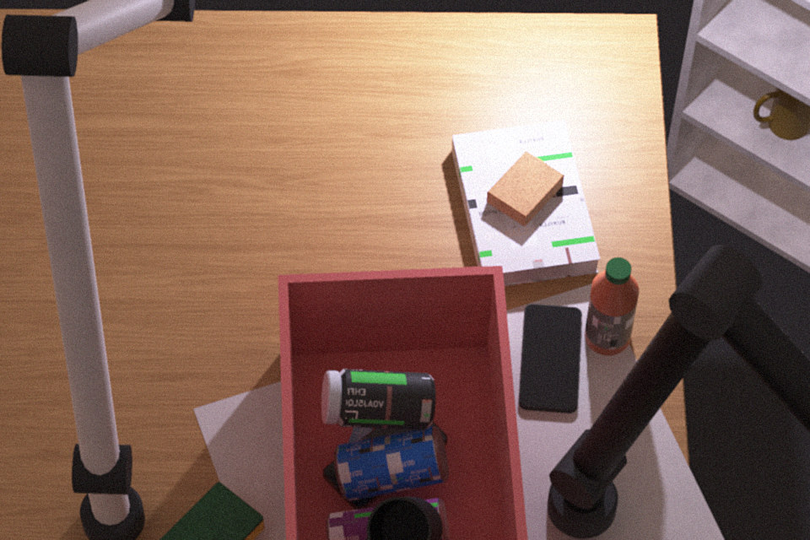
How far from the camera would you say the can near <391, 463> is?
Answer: 8.5 ft
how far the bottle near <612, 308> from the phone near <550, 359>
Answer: 0.4 ft
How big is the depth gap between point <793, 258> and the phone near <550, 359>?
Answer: 3.6 ft
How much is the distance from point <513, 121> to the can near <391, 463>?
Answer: 1.9 ft
